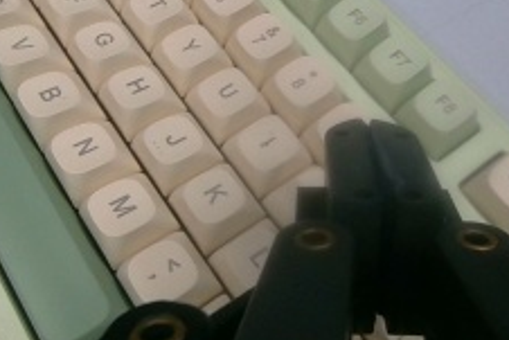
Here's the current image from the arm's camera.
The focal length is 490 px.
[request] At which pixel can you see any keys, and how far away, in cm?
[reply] (221,115), 13 cm
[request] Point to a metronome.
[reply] metronome not found
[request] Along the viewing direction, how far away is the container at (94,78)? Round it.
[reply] no container in view
